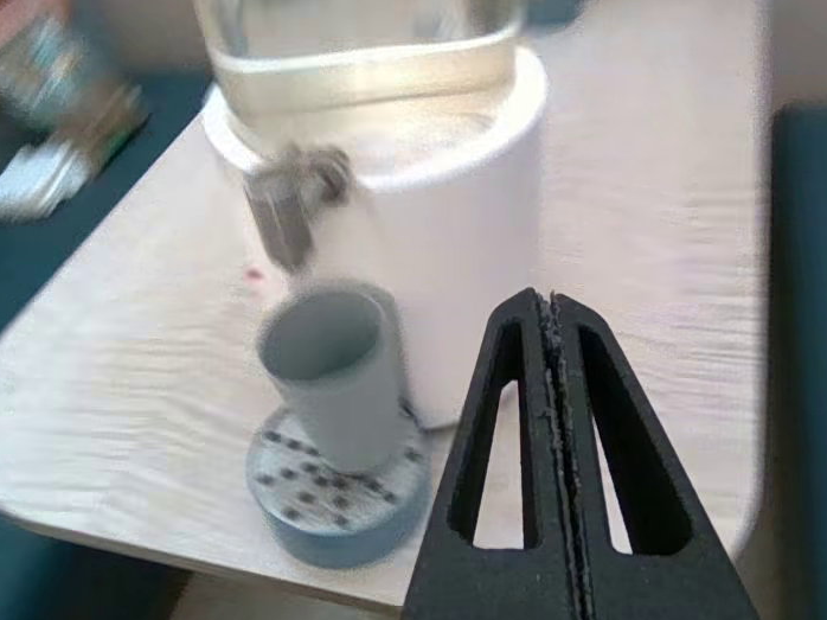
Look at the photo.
Lengthwise, the tap comes in at around 5.7 cm.
From the image, the width of the tap is estimated at 4.0 cm.
The tap has a depth from the camera of 38.4 cm.
